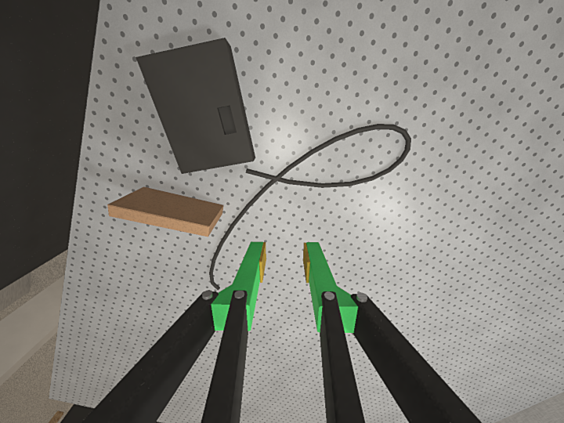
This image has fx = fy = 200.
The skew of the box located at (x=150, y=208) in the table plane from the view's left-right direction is 15°.
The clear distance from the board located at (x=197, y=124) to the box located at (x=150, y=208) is 3.2 cm.
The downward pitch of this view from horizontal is 65°.
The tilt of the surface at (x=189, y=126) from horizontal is 0°.
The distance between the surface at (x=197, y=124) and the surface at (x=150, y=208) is 9.0 cm.
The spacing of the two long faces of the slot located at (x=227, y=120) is 1.1 cm.
